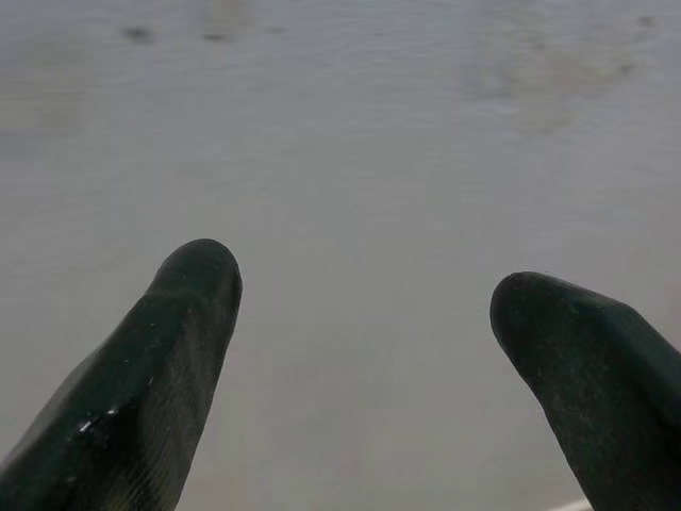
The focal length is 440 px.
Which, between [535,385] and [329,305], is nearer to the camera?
[535,385]

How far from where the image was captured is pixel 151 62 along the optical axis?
179 mm

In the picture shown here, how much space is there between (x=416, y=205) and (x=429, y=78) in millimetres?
72

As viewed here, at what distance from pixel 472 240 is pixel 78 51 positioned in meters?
0.230

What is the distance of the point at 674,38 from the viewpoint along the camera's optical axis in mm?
227

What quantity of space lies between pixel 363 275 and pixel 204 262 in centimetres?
19.0

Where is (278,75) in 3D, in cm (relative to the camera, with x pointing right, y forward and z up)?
(-2.8, 19.3, 8.2)

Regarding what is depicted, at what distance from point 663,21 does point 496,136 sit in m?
0.099

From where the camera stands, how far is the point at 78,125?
18.6 cm

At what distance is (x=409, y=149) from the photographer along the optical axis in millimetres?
230

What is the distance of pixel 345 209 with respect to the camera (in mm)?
243

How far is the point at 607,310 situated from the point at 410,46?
16.6cm

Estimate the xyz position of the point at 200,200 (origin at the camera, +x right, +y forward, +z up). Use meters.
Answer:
(-0.072, 0.220, 0.029)

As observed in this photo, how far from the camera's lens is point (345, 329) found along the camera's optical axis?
30.0 cm

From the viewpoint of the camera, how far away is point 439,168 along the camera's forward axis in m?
0.242

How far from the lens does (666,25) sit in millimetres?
222

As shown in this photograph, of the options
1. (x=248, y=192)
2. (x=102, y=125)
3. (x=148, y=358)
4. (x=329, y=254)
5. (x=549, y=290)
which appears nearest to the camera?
(x=148, y=358)

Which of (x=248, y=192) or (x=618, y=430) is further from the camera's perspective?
(x=248, y=192)

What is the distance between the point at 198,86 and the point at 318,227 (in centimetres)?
9.6

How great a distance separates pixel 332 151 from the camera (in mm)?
221

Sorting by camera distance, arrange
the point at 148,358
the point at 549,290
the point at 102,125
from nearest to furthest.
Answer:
the point at 148,358, the point at 549,290, the point at 102,125

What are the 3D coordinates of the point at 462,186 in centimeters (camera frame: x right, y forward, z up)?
(7.1, 25.3, 4.2)

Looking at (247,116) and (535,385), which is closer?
(535,385)
